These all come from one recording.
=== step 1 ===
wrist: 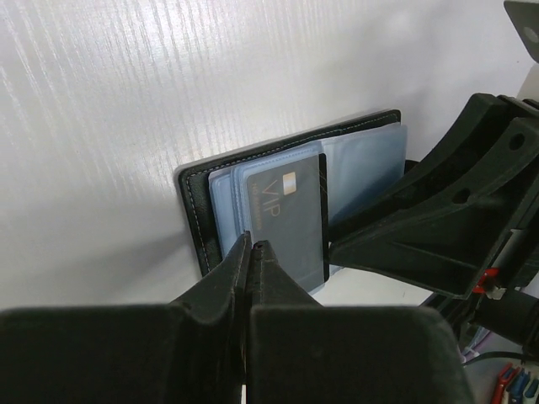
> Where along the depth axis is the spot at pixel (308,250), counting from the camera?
Approximately 19.1 centimetres.
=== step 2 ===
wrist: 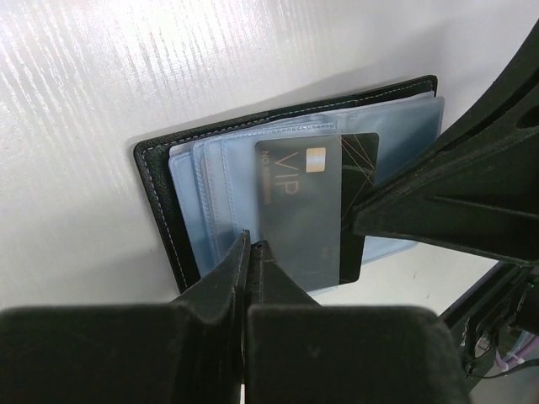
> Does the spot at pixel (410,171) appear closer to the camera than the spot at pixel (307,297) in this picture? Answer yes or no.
No.
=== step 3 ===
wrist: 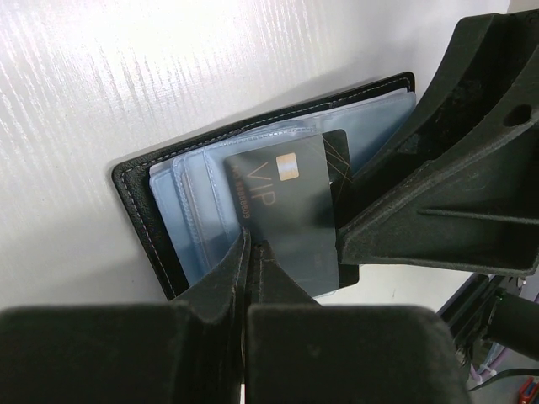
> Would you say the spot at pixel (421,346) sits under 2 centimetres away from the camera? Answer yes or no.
No.
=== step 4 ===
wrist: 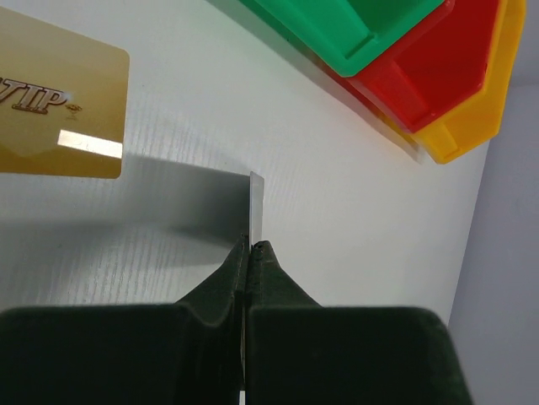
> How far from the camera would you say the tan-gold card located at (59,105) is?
That's 12.2 centimetres.
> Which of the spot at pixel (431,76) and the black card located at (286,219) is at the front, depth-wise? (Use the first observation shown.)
The black card located at (286,219), it seems.
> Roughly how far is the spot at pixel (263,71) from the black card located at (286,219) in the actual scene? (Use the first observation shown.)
approx 7.4 centimetres
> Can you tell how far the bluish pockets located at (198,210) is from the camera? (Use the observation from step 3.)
13.6 centimetres.
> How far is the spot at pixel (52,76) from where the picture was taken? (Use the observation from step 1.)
It's 10.9 centimetres away.
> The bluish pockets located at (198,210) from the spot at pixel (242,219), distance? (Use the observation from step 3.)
~2.0 centimetres
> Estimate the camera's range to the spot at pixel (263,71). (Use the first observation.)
15.6 centimetres or so.
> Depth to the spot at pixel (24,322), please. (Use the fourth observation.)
Somewhere near 3.2 centimetres.
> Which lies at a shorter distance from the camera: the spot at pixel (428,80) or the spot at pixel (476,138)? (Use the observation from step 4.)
Going with the spot at pixel (428,80).
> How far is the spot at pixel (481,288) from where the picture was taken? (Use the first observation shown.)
Approximately 18.4 centimetres.
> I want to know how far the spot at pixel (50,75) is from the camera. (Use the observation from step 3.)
Close to 10.6 centimetres.
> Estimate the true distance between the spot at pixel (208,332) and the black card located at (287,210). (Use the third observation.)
10.6 centimetres or so.
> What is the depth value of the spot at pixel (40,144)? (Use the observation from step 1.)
Depth: 11.2 centimetres.
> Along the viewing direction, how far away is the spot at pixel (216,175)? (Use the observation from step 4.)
The depth is 18.3 centimetres.
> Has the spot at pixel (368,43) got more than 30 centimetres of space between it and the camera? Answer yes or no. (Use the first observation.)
No.
